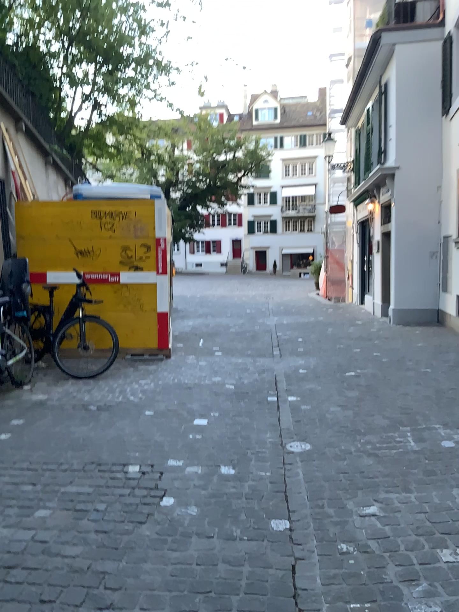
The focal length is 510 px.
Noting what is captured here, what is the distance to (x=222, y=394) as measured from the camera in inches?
185

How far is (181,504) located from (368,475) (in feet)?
3.57

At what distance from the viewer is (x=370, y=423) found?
3.81 m

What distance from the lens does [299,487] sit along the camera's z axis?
112 inches

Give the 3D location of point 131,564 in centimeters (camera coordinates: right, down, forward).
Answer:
(-41, 112, 215)

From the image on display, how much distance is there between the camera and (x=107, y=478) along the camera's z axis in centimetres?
295

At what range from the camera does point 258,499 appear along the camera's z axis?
107 inches

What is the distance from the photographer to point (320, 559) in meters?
2.19

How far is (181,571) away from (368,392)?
9.49 ft

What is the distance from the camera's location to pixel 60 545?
7.43ft

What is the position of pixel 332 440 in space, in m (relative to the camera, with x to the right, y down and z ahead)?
(0.72, 0.98, 3.53)

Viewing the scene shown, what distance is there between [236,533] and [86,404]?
235 centimetres

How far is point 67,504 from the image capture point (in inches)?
104

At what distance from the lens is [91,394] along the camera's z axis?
4.66 metres

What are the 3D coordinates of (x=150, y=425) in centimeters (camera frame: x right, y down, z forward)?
(-59, 96, 385)

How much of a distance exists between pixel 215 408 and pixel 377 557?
2248 millimetres
